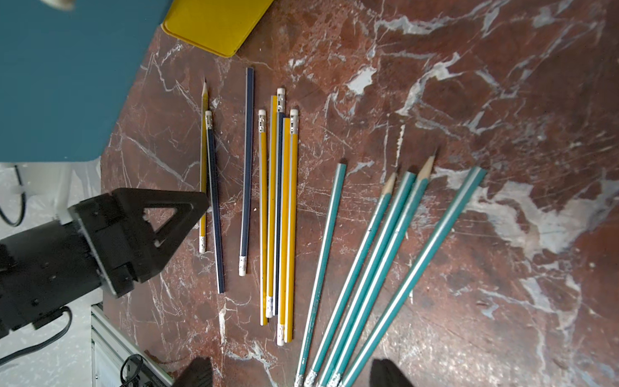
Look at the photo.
Operator: For this image, determine the depth of point [457, 23]. Round it.
Robot: 7 inches.
Operator: How much more distant from the viewpoint is point [92, 303] than point [85, 41]? Round it.
Robot: 19 inches.
Operator: how far point [455, 372] from point [408, 184]
Round it.
Robot: 4 inches.
Operator: Is point [408, 184] in front of point [145, 34], as seen from the camera?
Robot: No.
Operator: How much distance separates the camera from point [486, 185]? Round it.
Robot: 7 inches.
Operator: Let me know whether point [455, 372] is farther from the camera than 3.6 inches.
Robot: Yes.
Operator: Report the point-to-point distance between point [457, 23] and point [92, 303]. Round it.
Robot: 30 inches.
